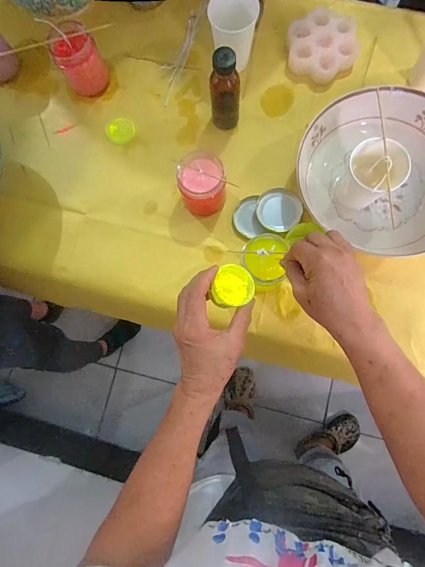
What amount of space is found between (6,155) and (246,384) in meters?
0.893

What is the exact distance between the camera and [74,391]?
105.4 centimetres

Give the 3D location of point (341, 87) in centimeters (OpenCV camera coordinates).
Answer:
(20.5, -31.3, 49.1)

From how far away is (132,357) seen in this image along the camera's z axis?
1113 mm

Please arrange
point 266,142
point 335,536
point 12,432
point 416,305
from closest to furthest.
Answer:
point 335,536
point 416,305
point 266,142
point 12,432

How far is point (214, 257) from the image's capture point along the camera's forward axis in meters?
0.482

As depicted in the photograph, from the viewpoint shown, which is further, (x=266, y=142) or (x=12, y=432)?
(x=12, y=432)

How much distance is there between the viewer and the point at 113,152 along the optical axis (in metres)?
0.499

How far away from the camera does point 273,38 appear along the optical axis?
0.498 m

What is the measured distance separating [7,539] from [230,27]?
1.000 m

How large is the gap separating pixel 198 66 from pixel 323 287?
16.77 inches

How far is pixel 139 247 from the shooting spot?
48.1 cm

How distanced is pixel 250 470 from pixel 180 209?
1.269 feet

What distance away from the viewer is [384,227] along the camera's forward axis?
0.458m

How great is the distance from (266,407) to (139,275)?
2.530ft

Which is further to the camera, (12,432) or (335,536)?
(12,432)

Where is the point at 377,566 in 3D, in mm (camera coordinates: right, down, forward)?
(137, 234, 256)

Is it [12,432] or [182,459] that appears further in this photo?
[12,432]

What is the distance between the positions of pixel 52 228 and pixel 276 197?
0.353 m

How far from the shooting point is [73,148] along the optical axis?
50.2 cm

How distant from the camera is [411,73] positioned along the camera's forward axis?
1.563 feet

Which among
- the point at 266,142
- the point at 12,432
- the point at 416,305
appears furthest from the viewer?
the point at 12,432

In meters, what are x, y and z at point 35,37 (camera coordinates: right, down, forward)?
(-0.297, -0.414, 0.519)
